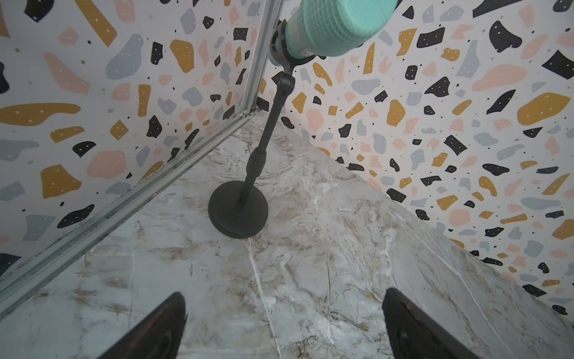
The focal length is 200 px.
Prompt: The black stand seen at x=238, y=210 — how far ahead of the fingertips along the approach axis in cm?
Response: 25.7 cm

Prompt: Give the vertical distance between the gripper's pointing direction and the green microphone seen at x=329, y=26 in the hand-mounted camera view. I need it in cm.
Response: up by 11.3 cm

Prompt: Gripper needs to go left or right to reach the green microphone seen at x=329, y=26?
Response: right

Prompt: How far should you strafe to line up with the black stand in cm?
Response: left by 8.0 cm

